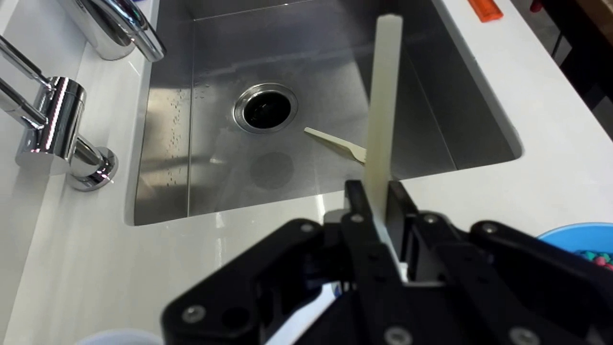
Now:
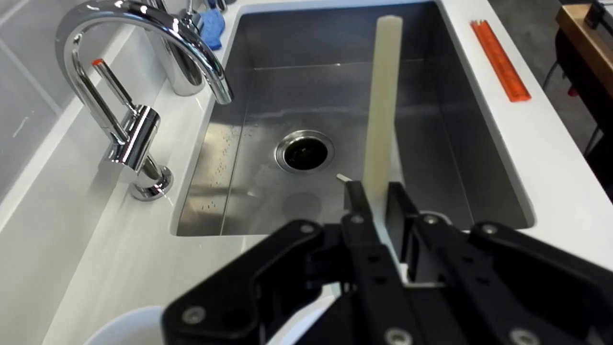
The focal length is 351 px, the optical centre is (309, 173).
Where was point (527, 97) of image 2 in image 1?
[499, 15]
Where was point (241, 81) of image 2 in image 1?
[180, 35]
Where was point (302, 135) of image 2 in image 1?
[260, 89]
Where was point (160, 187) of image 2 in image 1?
[103, 172]
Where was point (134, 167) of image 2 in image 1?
[62, 155]
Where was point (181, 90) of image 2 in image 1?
[107, 53]
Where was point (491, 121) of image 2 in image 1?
[464, 47]
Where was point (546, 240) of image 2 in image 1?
[535, 168]
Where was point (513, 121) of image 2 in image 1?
[487, 44]
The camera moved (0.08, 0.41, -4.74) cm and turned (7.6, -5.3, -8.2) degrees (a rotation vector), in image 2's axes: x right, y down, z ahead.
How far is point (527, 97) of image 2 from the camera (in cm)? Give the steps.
Same point in image 1: (499, 15)
Lens distortion: small
Corrected for the turn = (499, 15) rotated by (-7.6, 5.3, 8.2) degrees = (551, 91)
Shift in x = 551 - 527 = 24 px
Pixels from centre = 551 - 309 = 242 px
Depth = (focal length * move right - pixels from centre * move ahead) / shift = (351 * 0.08 - 242 * (-4.74)) / 24 = (28.08 - (-1147.08)) / 24 = 1175.16 / 24 = 49.0 cm
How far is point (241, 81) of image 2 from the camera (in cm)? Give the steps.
Same point in image 1: (180, 35)
Lens distortion: small
Corrected for the turn = (180, 35) rotated by (-7.6, 5.3, 8.2) degrees = (237, 76)
Shift in y = 76 - 81 = -5 px, too small to triangulate
Depth by eye: about 75.9 cm
